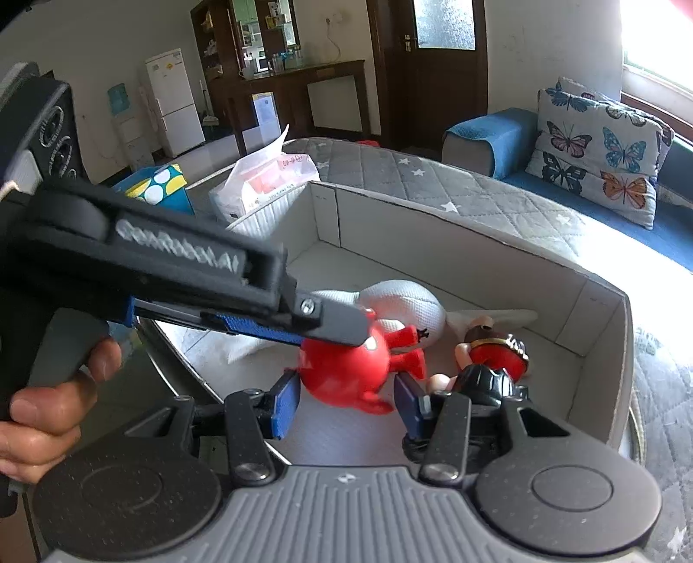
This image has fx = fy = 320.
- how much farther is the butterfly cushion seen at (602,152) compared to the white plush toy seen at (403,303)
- 687 millimeters
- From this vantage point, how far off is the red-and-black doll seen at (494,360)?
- 158 millimeters
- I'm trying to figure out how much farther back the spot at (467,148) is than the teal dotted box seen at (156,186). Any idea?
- 664 millimeters
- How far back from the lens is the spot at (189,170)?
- 2883 millimeters
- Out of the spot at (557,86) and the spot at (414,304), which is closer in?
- the spot at (414,304)
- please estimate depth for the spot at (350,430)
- 185 millimeters
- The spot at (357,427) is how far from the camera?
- 186 millimeters
